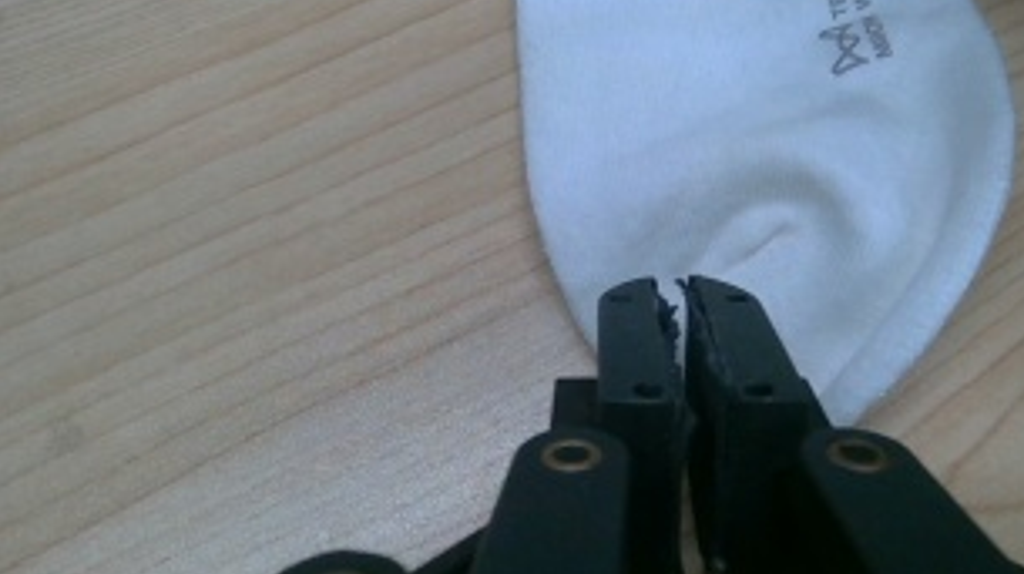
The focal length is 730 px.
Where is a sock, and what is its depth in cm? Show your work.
Position in the image: (763, 82)
Endpoints: (528, 159), (1012, 159)
Span in pixels = 1012 - 528 = 484 px
Real span ≈ 8.3 cm
Depth = focal length * real span / span in pixels = 730 * 8.3 / 484 = 12.5 cm
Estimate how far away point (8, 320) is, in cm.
12.2
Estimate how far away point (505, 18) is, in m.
0.143
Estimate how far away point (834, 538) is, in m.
0.062
